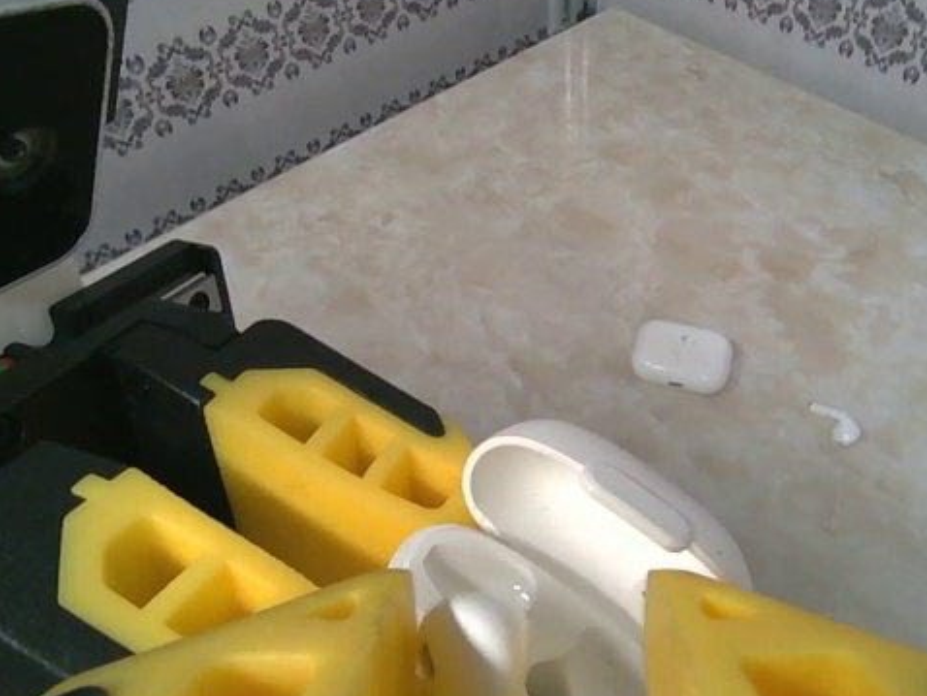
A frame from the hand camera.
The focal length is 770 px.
Q1. From the wrist camera view, is the closed case at (681, 355) on the gripper's left side? Reply YES or NO.
A1. NO

Q2. From the wrist camera view, how far is the open case at (573, 594) from the fingertips? Tell me briefly.
A2. 1.3 cm in a straight line.

Q3. how much to move the arm left or right and up or down so it lines up with the earbud at (472, 665)
Tell me briefly.
A3. 0.7 cm left and 0.2 cm down.

Q4. After a 20 cm push forward along its pointing axis, is the end effector still shy of the closed case at (681, 355)? Reply YES or NO.
A4. YES

